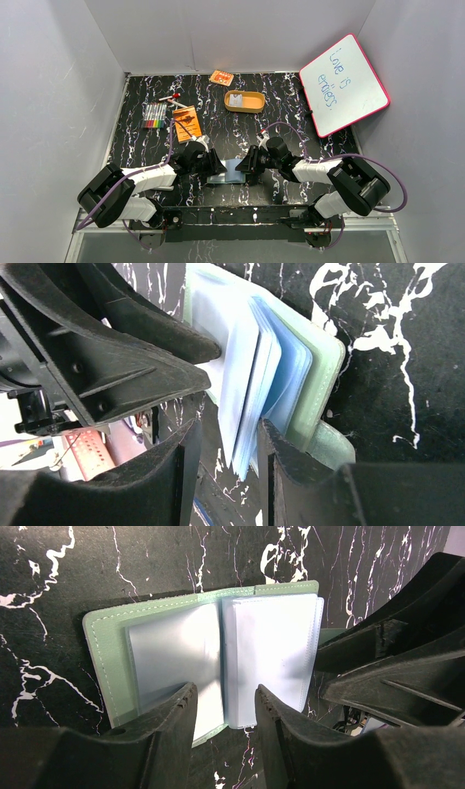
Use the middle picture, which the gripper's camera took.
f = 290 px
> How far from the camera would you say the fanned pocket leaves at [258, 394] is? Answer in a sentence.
The fanned pocket leaves at [258, 394] have a depth from the camera of 14.4 centimeters.
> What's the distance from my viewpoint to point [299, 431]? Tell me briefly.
Point [299, 431] lies at roughly 14.8 centimeters from the camera.
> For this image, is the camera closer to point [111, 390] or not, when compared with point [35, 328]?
No.
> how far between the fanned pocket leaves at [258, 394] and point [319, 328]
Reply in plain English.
Straight-line distance, the fanned pocket leaves at [258, 394] to point [319, 328]: 4.4 centimeters.
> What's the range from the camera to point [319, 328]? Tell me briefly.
The scene depth at point [319, 328] is 13.9 centimeters.
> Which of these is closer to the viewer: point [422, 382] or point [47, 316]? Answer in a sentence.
Weighing point [422, 382] against point [47, 316] for camera distance, the nearer is point [422, 382].
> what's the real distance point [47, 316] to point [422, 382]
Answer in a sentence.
Taking depth into account, point [47, 316] and point [422, 382] are 19.0 centimeters apart.
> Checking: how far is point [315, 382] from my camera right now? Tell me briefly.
Point [315, 382] sits 13.8 centimeters from the camera.
